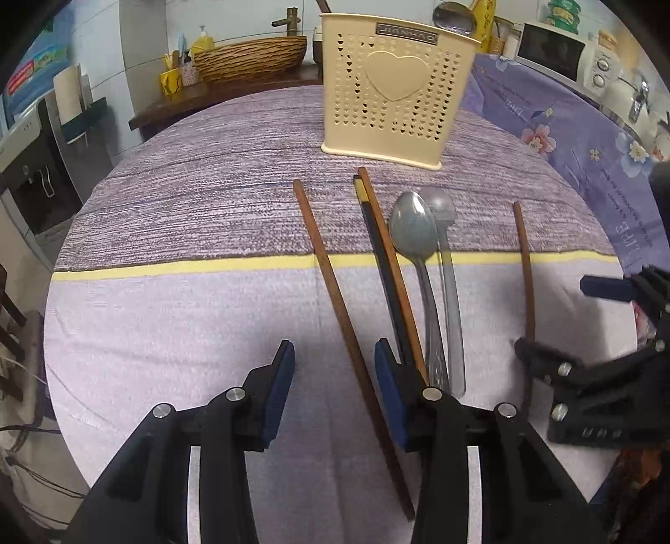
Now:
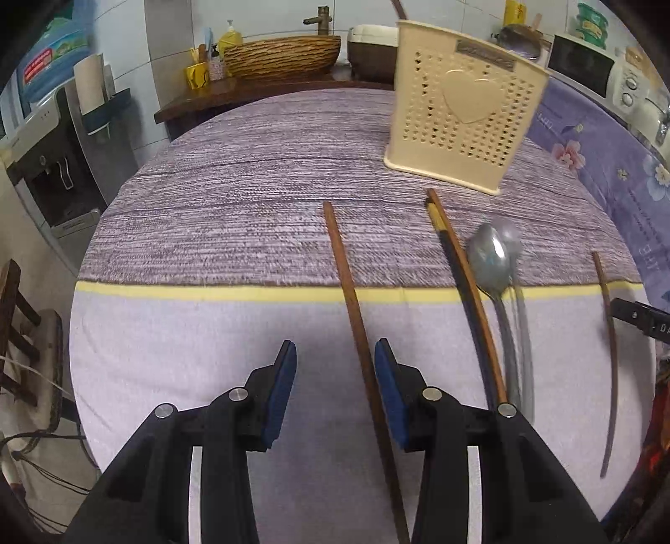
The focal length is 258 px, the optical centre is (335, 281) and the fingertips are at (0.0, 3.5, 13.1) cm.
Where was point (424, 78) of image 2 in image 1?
[348, 63]
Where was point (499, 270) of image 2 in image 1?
[422, 237]
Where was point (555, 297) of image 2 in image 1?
[495, 263]
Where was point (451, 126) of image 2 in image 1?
[380, 105]
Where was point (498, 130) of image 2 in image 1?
[429, 104]
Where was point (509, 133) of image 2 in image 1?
[441, 105]
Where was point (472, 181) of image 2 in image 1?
[410, 158]
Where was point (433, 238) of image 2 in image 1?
[355, 210]
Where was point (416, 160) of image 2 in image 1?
[351, 142]
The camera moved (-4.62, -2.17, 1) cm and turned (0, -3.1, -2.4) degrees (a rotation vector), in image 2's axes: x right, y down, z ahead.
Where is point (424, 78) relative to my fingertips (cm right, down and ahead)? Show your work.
Same point in image 1: (348, 63)
Lens distortion: too large to triangulate
Depth by eye ≈ 15.7 cm
Right of the camera ≈ 7.5 cm
Down from the camera ≈ -17.1 cm
From the fingertips = (right, down, depth) − fingertips = (7.5, -17.1, 15.7) − (0.0, 3.5, 13.1) = (7.5, -20.6, 2.6) cm
Between the fingers? no
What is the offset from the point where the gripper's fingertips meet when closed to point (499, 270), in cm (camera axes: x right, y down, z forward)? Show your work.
Same point in image 1: (422, 237)
Lens distortion: too large to triangulate
Depth by eye ≈ 15.2 cm
Right of the camera ≈ 11.3 cm
Down from the camera ≈ -0.7 cm
From the fingertips = (right, down, depth) − fingertips = (11.3, -0.7, 15.2) − (0.0, 3.5, 13.1) = (11.3, -4.2, 2.1) cm
Between the fingers? no
